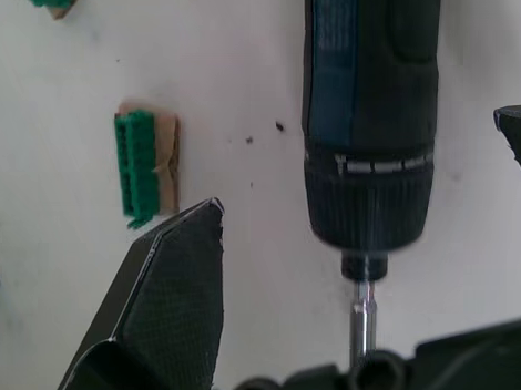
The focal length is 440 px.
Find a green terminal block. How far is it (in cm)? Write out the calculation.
Position in the image: (135, 132)
Opposite edges: (133, 112), (144, 224)
Size in the image = √((144 − 133)² + (224 − 112)²) = 113 px
Real size ≈ 5.1 cm
Depth = focal length × real size ÷ size in the image = 440 × 5.1 ÷ 113 = 19.9 cm
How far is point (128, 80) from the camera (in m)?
0.193
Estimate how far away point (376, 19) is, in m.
0.111
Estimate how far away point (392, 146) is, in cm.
12.1
